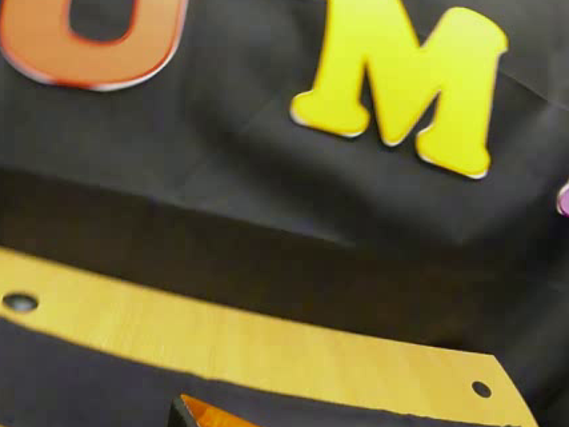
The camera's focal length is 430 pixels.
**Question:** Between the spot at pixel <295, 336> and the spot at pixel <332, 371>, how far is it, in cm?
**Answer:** 9.3 centimetres

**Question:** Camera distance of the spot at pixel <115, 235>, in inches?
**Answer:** 21.7 inches

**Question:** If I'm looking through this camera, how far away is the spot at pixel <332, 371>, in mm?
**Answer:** 581 millimetres

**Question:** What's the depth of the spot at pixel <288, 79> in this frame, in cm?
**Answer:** 50.6 centimetres

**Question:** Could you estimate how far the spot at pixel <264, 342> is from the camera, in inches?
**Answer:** 23.5 inches

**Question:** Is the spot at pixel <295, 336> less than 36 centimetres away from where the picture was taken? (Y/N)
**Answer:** N

